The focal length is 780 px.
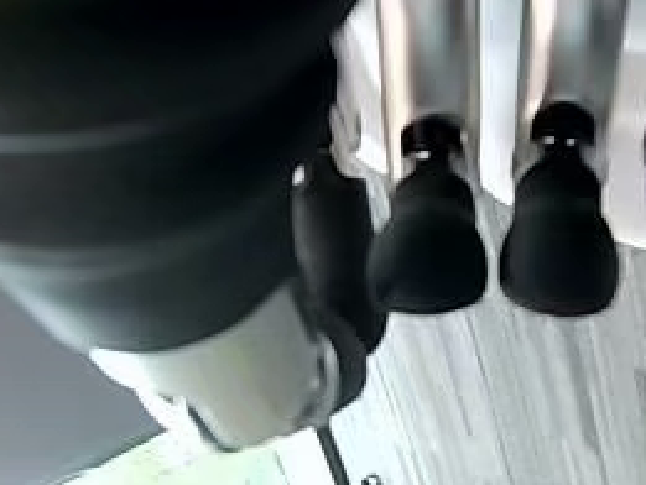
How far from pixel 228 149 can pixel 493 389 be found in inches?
54.28

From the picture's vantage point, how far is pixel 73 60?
67mm

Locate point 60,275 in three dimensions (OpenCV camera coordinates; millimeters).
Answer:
(-27, 4, 88)

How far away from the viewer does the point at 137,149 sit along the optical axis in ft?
0.25

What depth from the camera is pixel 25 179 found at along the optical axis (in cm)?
7.7

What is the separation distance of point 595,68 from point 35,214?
90mm

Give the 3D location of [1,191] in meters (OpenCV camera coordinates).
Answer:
(-0.029, -0.004, 0.078)

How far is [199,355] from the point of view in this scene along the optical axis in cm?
12.1

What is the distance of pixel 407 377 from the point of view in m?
1.70

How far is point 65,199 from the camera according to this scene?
0.08 meters

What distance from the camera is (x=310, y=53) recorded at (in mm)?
81

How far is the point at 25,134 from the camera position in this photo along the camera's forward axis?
72mm

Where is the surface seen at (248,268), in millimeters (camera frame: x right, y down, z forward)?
(-10, 4, 114)

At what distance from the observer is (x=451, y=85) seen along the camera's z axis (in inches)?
5.74
